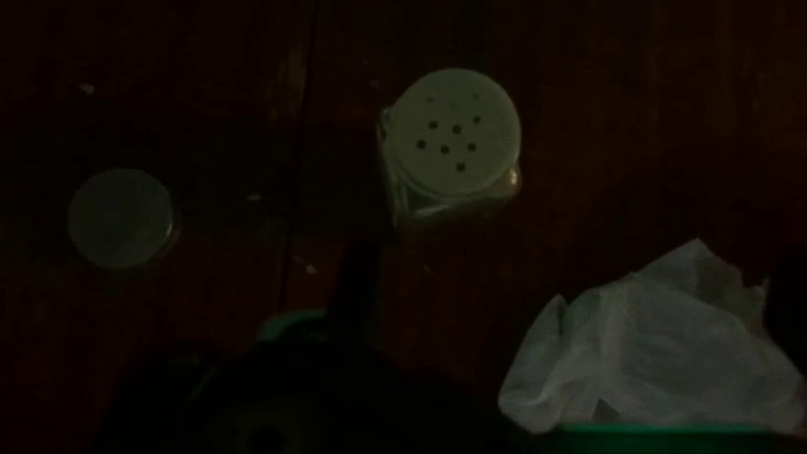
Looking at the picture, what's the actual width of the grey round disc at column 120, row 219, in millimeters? 44 mm
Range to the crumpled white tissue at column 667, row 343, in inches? 12.3 in
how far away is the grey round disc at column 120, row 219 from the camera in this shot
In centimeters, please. 30.2 cm
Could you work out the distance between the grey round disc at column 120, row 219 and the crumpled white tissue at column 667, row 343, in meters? 0.240 m
